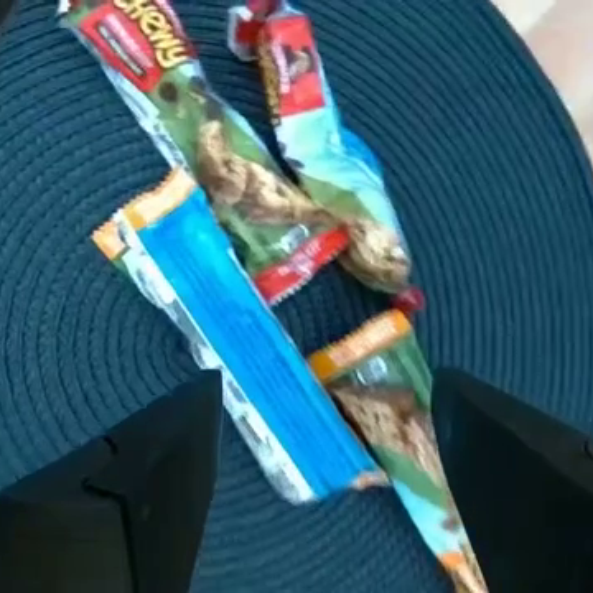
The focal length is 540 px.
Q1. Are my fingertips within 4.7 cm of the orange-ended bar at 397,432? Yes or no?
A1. no

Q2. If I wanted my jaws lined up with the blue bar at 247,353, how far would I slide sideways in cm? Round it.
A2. 2 cm to the left

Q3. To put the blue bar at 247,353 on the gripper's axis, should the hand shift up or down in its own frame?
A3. down

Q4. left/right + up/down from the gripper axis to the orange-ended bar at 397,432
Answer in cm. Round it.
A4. 3 cm to the right, 5 cm down

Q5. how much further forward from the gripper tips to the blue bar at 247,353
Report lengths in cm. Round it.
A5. 7 cm

